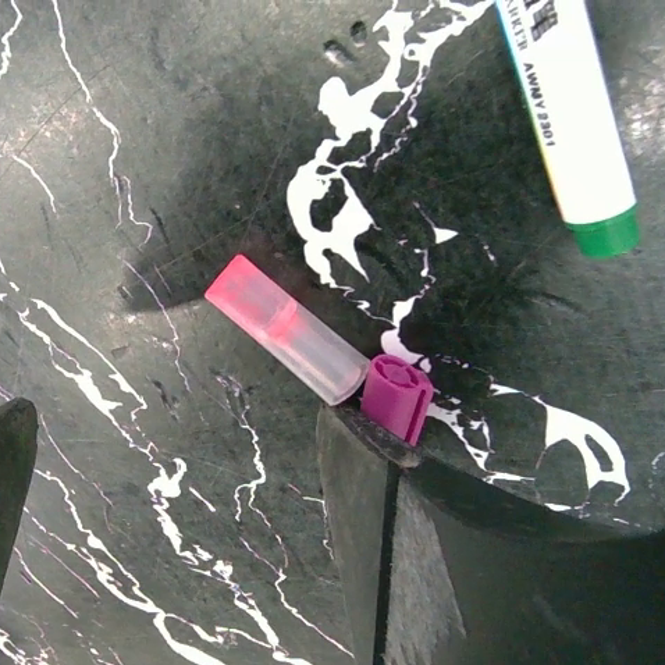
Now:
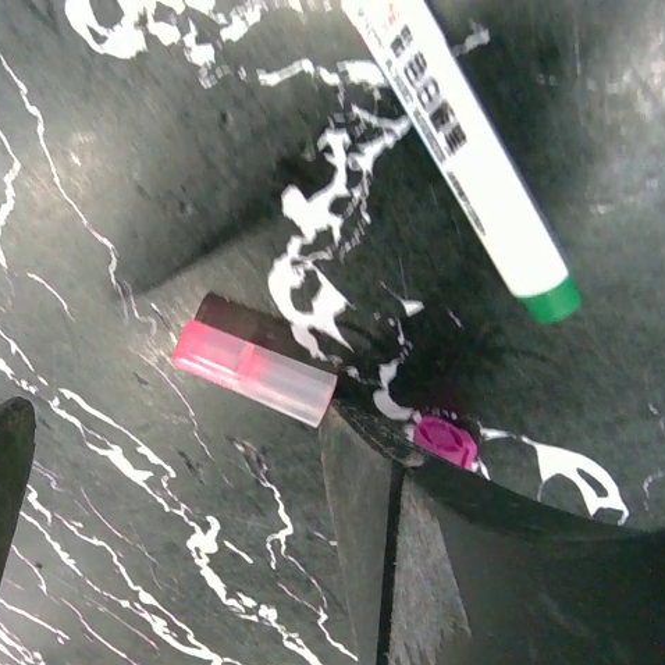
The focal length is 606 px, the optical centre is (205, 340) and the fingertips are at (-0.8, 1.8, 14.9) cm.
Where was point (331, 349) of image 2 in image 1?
[345, 277]
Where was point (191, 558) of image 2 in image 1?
[150, 503]
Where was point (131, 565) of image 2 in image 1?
[83, 505]
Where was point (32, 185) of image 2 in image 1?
[33, 47]
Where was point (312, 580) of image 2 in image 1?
[276, 537]
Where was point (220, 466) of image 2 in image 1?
[198, 401]
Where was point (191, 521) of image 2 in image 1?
[156, 461]
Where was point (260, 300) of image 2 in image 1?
[275, 212]
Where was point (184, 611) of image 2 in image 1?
[133, 559]
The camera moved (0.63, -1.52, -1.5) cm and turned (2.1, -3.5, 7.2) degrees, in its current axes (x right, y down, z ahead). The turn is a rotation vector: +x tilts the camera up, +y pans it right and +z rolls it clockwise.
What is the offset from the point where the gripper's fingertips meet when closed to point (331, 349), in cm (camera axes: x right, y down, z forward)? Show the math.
In image 1: (345, 277)
Lens distortion: small
With the camera's turn undone = (345, 277) rotated by (-2.1, 3.5, -7.2) degrees = (376, 279)
Disparity in y = 279 - 349 = -70 px
Pixels from centre = 279 - 340 = -61 px
Depth = (focal length * move down - pixels from centre * move ahead) / disparity = (606 * (-1.52) - (-61) * (-1.5)) / (-70) = (-921.12 - 91.5) / (-70) = -1012.62 / (-70) = 14.5 cm
Right of the camera = (x - centre x) * depth / focal length = (331 - 205) * 14.5 / 606 = 3.0 cm
Down from the camera = (y - centre y) * depth / focal length = (349 - 340) * 14.5 / 606 = 0.2 cm
Offset = (right, down, depth) - fingertips = (3.0, 0.2, 14.5) - (-0.8, 1.8, 14.9) = (3.8, -1.6, -0.4) cm
If I closed now, would that point be between the fingertips? maybe
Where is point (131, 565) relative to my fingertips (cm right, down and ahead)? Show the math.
In image 1: (83, 505)
Lens distortion: small
With the camera's turn undone = (83, 505) rotated by (-2.1, 3.5, -7.2) degrees = (143, 539)
Disparity in y = 539 - 565 = -26 px
Pixels from centre = 539 - 340 = 199 px
Depth = (focal length * move down - pixels from centre * move ahead) / disparity = (606 * (-1.52) - 199 * (-1.5)) / (-26) = (-921.12 - (-298.5)) / (-26) = -622.62 / (-26) = 23.9 cm
Right of the camera = (x - centre x) * depth / focal length = (131 - 205) * 23.9 / 606 = -2.9 cm
Down from the camera = (y - centre y) * depth / focal length = (565 - 340) * 23.9 / 606 = 8.9 cm
Offset = (right, down, depth) - fingertips = (-2.9, 8.9, 23.9) - (-0.8, 1.8, 14.9) = (-2.1, 7.1, 9.0) cm
If I closed now, would that point be between the fingertips? no
